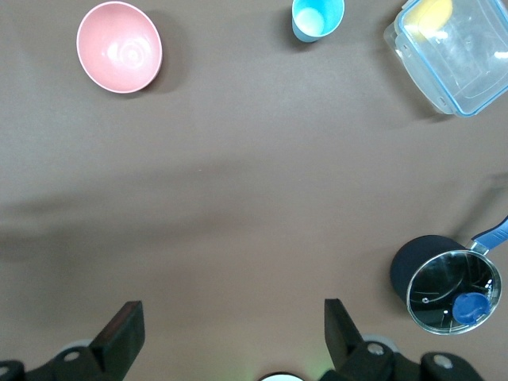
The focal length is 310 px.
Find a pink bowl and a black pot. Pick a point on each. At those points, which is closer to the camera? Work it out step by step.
Pink bowl: at (119, 47), depth ≈ 51.5 cm
Black pot: at (448, 290), depth ≈ 58.8 cm
Depths: 51.5 < 58.8
Answer: pink bowl
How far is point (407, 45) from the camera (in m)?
0.47
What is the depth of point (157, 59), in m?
0.50
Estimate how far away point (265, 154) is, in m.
0.57
